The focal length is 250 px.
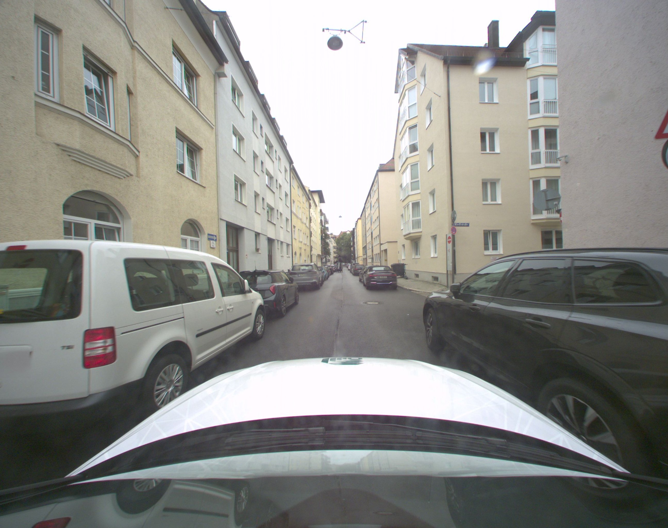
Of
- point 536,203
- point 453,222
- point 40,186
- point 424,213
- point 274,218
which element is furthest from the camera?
point 274,218

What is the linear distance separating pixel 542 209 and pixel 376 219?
108 ft

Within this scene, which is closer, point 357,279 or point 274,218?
point 274,218

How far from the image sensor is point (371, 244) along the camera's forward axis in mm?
48352

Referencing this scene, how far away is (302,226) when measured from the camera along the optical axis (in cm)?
3766

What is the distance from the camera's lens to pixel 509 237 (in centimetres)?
1375

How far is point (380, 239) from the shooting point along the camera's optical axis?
36135 millimetres

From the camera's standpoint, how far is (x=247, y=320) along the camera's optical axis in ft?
15.5

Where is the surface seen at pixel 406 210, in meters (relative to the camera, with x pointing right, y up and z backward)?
(5.28, 3.99, -19.36)

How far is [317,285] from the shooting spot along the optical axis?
1619cm

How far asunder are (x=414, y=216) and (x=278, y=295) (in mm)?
14357

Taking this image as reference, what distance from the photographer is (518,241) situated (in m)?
13.8

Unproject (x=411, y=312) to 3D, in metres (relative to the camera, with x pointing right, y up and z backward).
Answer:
(2.20, -1.48, -7.56)

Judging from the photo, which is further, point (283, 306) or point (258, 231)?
point (258, 231)

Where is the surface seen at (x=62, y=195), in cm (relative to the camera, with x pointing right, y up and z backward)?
(-591, 142, -534)

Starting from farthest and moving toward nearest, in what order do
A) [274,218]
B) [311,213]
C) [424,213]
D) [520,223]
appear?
[311,213] > [274,218] > [424,213] > [520,223]

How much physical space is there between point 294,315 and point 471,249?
10.7m

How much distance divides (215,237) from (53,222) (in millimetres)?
6621

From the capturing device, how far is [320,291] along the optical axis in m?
14.7

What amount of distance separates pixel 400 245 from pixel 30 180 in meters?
22.9

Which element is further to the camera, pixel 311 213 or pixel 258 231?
pixel 311 213

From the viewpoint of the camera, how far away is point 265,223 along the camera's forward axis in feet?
62.7

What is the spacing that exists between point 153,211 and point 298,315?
223 inches
